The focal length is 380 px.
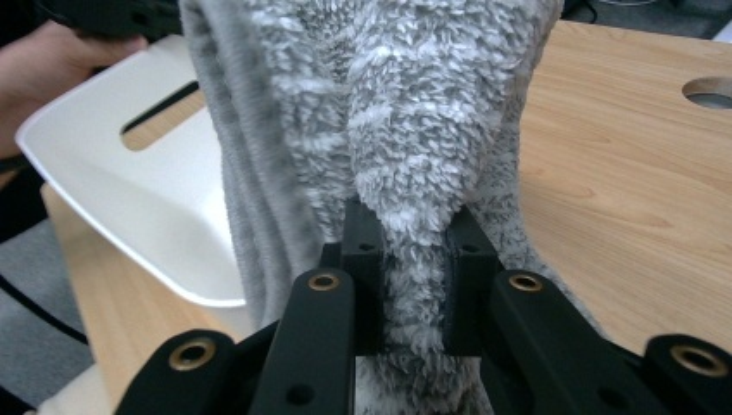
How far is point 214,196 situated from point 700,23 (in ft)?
6.10

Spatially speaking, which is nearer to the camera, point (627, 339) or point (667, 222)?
point (627, 339)

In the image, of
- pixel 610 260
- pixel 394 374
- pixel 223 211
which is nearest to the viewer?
pixel 394 374

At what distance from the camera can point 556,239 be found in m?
0.27

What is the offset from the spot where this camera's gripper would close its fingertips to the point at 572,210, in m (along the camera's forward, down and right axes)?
(0.166, -0.007, 0.146)

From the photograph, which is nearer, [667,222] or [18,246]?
[667,222]

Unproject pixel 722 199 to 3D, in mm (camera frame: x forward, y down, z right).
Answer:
(257, -6, 247)

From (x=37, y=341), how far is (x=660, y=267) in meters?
1.61

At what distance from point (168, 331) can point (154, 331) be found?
13mm

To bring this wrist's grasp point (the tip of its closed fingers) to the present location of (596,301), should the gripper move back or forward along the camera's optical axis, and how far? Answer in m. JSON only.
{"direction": "forward", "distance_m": 0.118}

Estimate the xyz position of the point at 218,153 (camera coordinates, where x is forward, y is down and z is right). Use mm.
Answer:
(351, -52, -137)

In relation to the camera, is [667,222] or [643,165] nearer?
[667,222]

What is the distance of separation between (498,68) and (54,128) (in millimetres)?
294

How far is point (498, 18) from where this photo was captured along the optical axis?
0.288 feet

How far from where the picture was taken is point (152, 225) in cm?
30.5

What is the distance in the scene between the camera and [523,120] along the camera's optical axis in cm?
35.8

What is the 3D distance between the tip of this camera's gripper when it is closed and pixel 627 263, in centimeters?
20.9

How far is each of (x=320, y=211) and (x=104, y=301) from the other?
0.31 metres

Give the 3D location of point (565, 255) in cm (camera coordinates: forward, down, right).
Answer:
(25.6, 3.2, 13.8)

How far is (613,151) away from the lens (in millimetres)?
307

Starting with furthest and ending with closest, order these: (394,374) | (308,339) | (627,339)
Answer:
(627,339) > (394,374) > (308,339)

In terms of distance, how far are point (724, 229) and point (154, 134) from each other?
1.893 ft

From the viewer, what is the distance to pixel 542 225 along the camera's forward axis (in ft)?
0.90

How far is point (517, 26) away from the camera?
3.48 inches

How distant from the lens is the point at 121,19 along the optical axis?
26.9 cm

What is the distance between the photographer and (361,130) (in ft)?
0.31

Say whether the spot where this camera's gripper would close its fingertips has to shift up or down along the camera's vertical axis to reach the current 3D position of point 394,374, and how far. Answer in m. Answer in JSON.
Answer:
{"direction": "down", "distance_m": 0.030}
